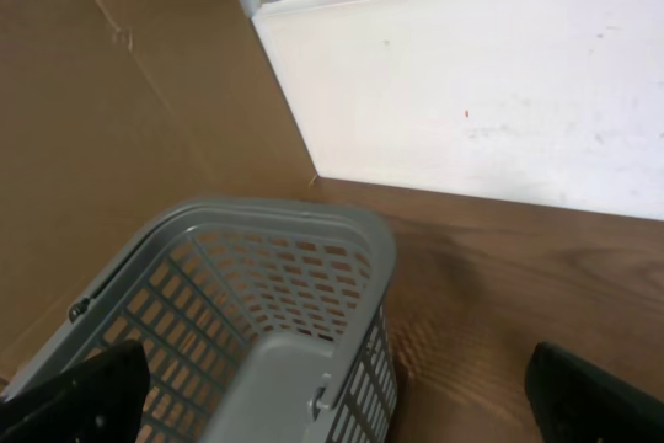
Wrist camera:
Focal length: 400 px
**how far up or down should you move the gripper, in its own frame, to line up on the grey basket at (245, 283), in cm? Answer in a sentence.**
You'd move 22.9 centimeters down.

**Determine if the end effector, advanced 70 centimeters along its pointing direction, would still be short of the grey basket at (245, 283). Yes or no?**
no

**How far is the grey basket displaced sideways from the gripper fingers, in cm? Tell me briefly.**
Maybe 11.5 centimeters to the left.

